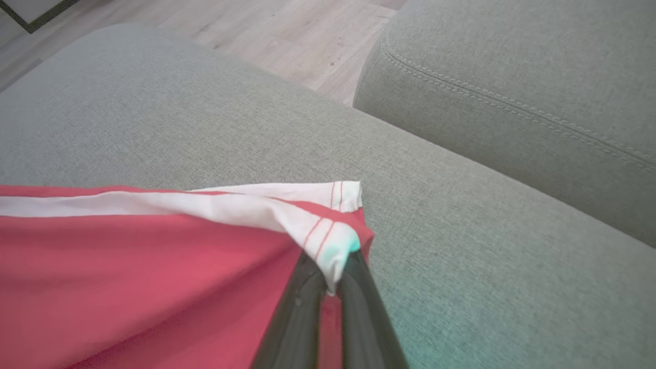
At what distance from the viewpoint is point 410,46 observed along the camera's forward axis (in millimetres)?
284

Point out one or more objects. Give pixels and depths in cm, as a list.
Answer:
- garment [128, 267]: 13.9 cm

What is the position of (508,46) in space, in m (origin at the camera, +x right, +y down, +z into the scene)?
(0.175, -0.154, 0.237)

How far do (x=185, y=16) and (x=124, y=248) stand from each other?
1507mm

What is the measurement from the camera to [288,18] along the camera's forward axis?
3.270ft

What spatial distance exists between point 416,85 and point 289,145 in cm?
17.7

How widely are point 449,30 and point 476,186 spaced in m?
0.21

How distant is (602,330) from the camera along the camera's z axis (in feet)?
0.36

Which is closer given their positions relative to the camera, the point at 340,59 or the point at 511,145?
the point at 511,145

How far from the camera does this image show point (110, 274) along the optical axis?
13.7 cm

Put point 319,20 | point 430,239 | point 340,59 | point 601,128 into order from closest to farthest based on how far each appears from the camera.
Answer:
point 430,239
point 601,128
point 340,59
point 319,20

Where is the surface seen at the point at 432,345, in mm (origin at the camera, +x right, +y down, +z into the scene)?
(48, 64, 114)

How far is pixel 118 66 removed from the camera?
28.7cm

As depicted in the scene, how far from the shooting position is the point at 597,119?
20.1 cm

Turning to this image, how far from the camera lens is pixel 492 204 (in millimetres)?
150

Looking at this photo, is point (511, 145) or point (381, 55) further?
point (381, 55)

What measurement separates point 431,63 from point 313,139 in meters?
0.17

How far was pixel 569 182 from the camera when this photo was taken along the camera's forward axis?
0.23m
